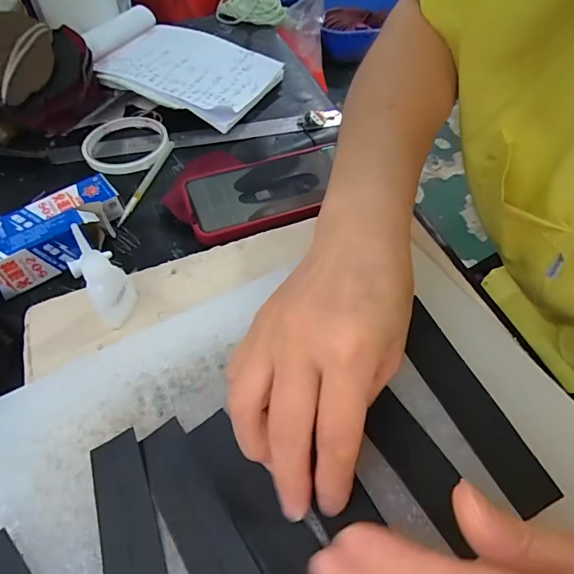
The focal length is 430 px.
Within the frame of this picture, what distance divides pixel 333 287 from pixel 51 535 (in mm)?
175

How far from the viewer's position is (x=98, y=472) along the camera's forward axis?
0.216 m

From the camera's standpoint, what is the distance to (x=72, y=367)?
0.834ft

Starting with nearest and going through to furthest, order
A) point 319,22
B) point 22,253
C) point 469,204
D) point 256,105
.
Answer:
point 22,253
point 256,105
point 319,22
point 469,204

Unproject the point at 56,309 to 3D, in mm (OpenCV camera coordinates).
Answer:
(-163, 16, 302)

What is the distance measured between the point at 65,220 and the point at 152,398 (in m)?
0.182

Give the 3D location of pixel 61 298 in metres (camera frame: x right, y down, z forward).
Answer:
(-0.163, 0.008, 0.309)

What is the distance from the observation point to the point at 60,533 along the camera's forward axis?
20.1 centimetres

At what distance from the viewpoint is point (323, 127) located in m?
0.471

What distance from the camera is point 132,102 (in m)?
0.499

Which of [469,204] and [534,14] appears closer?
[534,14]

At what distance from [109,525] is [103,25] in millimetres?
585

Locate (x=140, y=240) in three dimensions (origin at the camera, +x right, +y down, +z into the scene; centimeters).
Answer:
(-12.9, -4.1, 37.6)

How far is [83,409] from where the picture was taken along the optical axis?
0.238m

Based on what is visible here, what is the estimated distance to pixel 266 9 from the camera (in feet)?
2.142

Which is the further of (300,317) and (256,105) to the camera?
(256,105)

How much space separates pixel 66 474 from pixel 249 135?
367mm

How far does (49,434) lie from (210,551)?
0.108m

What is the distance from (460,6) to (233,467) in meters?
0.295

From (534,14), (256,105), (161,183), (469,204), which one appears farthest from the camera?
(469,204)

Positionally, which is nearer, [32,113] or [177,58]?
[32,113]

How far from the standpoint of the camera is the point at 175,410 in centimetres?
23.5

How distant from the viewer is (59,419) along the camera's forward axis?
23.6 cm
